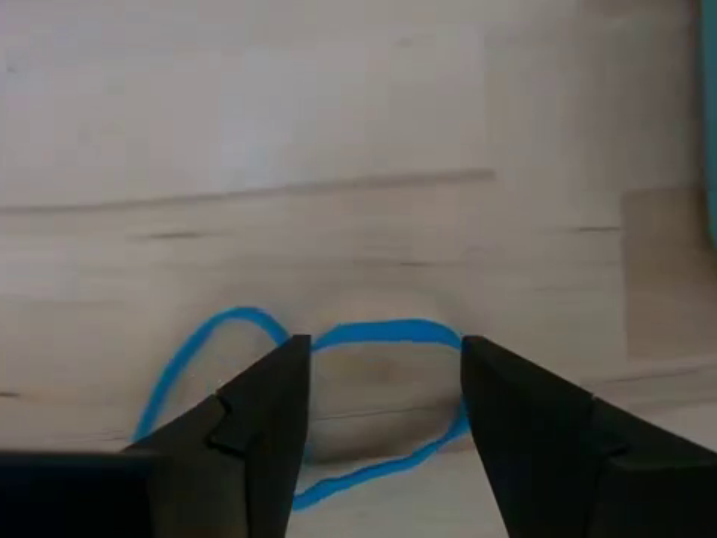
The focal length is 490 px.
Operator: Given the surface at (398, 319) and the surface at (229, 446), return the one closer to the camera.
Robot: the surface at (229, 446)
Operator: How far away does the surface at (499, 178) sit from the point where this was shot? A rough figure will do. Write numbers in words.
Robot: twelve centimetres
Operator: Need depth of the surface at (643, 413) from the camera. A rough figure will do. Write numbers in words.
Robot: thirteen centimetres
